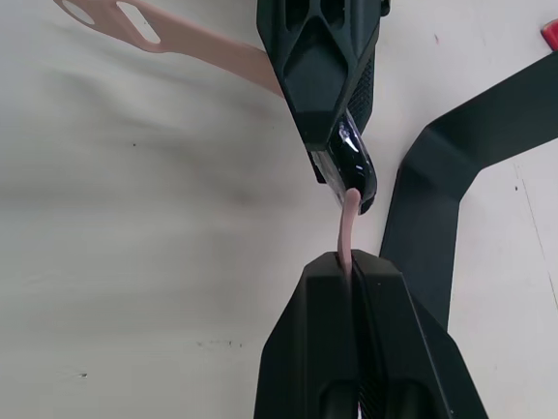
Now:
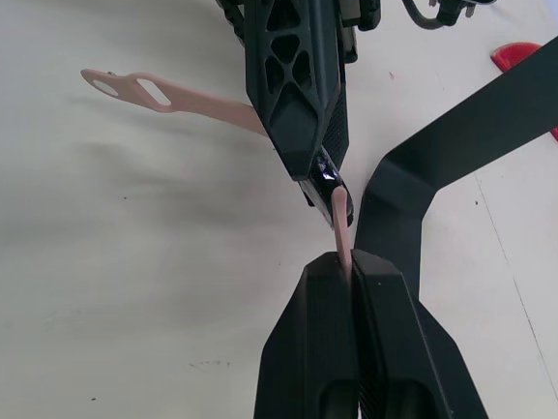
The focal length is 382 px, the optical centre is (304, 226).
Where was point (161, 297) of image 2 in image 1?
[167, 262]
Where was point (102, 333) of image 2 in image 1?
[96, 298]
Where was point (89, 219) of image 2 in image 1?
[89, 164]
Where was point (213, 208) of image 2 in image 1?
[233, 165]
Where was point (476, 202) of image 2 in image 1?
[516, 188]
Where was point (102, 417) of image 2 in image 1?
[92, 396]
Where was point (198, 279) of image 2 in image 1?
[212, 244]
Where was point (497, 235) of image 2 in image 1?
[535, 226]
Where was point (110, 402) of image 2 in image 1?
[102, 378]
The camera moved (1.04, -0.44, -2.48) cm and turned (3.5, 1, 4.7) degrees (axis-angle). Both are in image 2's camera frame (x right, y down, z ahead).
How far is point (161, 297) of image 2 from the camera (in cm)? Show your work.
Match in image 1: (167, 262)
Lens distortion: small
With the camera's turn undone = (167, 262) rotated by (-3.5, -1, -4.7) degrees = (163, 298)
Parallax in x = 163 - 161 = 2 px, too small to triangulate
Estimated depth ~ 16.1 cm
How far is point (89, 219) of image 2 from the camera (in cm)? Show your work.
Match in image 1: (89, 164)
Lens distortion: small
With the camera's turn undone = (89, 164) rotated by (-3.5, -1, -4.7) degrees = (78, 205)
Parallax in y = 205 - 219 = -14 px
Pixels from centre = 205 - 226 = -21 px
Depth = (focal length * move down - pixels from centre * move ahead) / parallax = (382 * (-0.44) - (-21) * (-2.48)) / (-14) = (-168.08 - 52.08) / (-14) = -220.16 / (-14) = 15.7 cm
